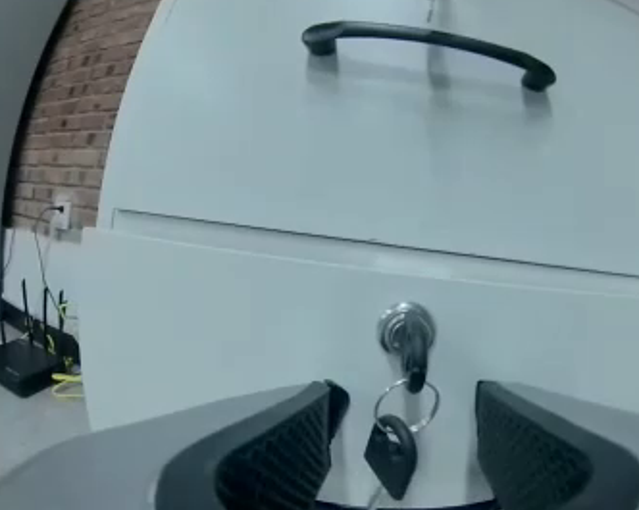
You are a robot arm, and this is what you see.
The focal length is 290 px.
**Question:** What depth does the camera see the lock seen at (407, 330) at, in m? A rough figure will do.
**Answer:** 0.11 m from the camera.

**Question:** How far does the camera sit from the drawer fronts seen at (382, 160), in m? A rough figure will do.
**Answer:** It's about 0.12 m away.

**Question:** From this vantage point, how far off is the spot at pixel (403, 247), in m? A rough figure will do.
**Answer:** Somewhere near 0.12 m.

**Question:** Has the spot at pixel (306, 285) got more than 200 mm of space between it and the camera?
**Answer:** no

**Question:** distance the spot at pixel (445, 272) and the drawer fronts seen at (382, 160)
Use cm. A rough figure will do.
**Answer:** Looks like 5 cm.

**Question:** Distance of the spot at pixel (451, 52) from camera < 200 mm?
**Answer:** yes

